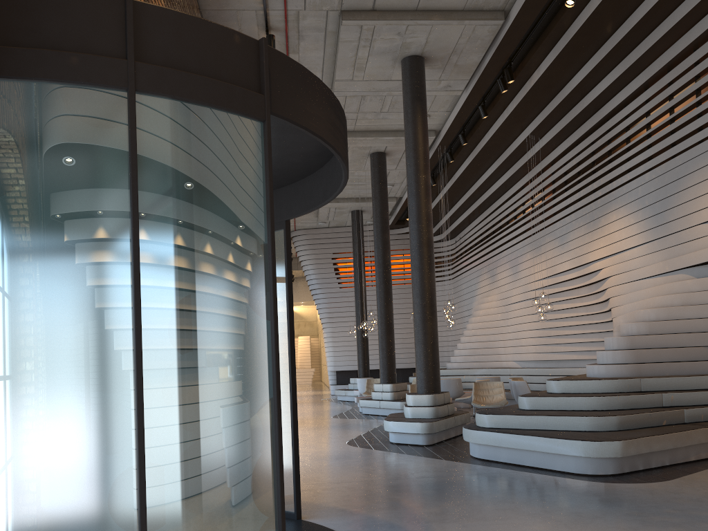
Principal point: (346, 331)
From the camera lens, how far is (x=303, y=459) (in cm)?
799

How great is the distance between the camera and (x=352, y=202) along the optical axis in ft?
60.3

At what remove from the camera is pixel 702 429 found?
6697mm

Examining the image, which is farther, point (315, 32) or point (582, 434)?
point (315, 32)

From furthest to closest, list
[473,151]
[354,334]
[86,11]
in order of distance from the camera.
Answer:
1. [354,334]
2. [473,151]
3. [86,11]

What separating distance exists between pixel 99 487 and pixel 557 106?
420 inches

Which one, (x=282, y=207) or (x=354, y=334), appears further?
(x=354, y=334)

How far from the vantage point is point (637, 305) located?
920 centimetres

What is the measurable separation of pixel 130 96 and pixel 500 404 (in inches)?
371

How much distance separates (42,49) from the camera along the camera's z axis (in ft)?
7.61

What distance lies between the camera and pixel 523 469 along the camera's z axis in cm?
672

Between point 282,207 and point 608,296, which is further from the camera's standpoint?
point 608,296

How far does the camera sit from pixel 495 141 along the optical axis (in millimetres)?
12909

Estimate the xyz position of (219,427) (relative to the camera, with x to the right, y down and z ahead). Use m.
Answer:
(-0.53, 0.40, 2.55)

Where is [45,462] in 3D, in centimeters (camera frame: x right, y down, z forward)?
(-111, 48, 226)

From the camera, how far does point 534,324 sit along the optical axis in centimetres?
1413

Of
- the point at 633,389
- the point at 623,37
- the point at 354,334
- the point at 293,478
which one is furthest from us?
the point at 354,334

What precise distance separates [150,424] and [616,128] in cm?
1013

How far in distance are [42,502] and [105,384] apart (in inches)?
18.9

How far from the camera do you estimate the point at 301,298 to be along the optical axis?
34.8 m

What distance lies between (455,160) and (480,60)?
485cm

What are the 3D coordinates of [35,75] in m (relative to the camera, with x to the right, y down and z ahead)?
(-1.18, -0.97, 2.31)

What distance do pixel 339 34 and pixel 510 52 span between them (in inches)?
106
